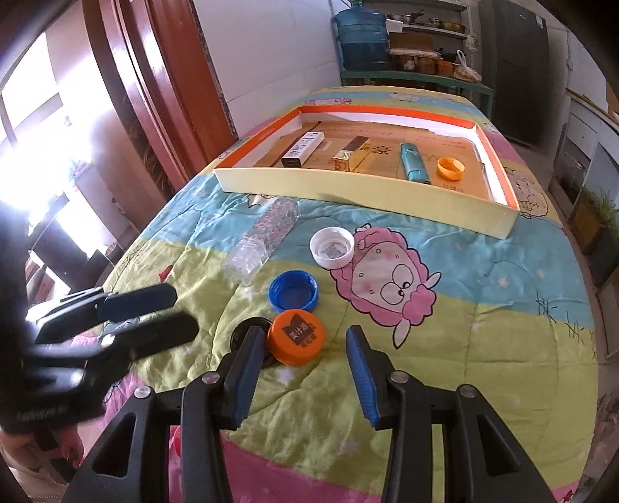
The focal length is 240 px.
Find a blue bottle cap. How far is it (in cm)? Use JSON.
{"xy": [293, 289], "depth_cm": 15.4}
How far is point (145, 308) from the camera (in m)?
0.132
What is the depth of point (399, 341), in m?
0.124
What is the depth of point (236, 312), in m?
0.156
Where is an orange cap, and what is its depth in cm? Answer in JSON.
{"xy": [295, 339], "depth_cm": 11.8}
